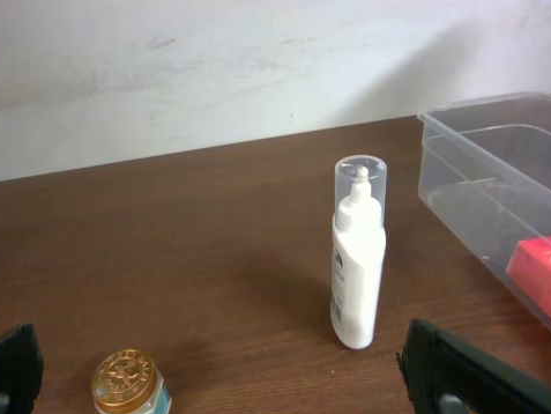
Would a leftward swipe starting at the bottle @ (358, 235), as seen by the camera, head toward the jar?
Yes
If a strip of tape covers one side edge of the picture far enough to hide the bottle @ (358, 235) but not the jar, which edge is it on: right or left?
Right
Suppose the container @ (507, 200) gets flicked horizontally so it crosses the whole picture before leaving. Does it go right or left?
Left
